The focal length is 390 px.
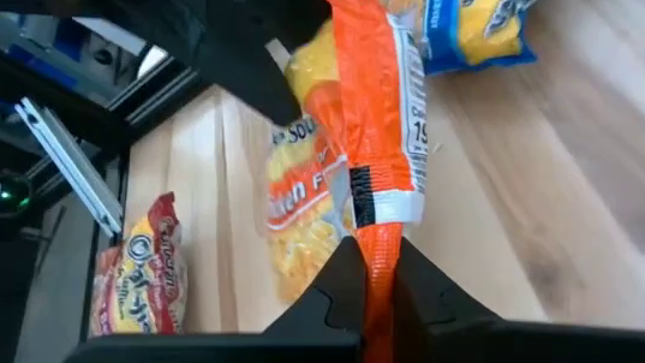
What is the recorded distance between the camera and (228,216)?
1.015ft

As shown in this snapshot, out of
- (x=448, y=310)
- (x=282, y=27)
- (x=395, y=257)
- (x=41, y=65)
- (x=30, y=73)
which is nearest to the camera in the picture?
(x=448, y=310)

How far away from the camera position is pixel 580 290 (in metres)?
0.165

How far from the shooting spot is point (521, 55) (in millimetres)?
192

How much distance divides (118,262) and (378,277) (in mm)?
267

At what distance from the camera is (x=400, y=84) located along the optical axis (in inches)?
3.91

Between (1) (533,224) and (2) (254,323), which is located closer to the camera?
(1) (533,224)

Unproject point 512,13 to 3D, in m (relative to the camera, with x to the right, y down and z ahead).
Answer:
(0.093, -0.082, 0.189)

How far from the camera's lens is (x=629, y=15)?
198mm

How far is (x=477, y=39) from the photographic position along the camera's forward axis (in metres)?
0.197

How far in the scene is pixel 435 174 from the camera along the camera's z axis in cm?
22.5

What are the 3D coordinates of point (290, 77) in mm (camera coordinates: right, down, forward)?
(-11, -34, 129)

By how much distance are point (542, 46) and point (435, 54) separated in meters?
0.062

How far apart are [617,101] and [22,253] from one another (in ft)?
9.063

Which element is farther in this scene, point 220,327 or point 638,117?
point 220,327

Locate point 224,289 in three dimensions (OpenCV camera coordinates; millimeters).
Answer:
(-72, 78, 282)

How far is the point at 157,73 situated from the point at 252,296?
0.954 feet

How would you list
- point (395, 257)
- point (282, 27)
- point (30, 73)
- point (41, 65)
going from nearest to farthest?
point (395, 257)
point (282, 27)
point (30, 73)
point (41, 65)

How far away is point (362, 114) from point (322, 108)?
2.0 cm

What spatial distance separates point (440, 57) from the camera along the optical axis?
21.8 centimetres

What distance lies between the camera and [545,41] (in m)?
0.219

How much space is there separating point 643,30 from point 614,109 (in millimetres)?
46
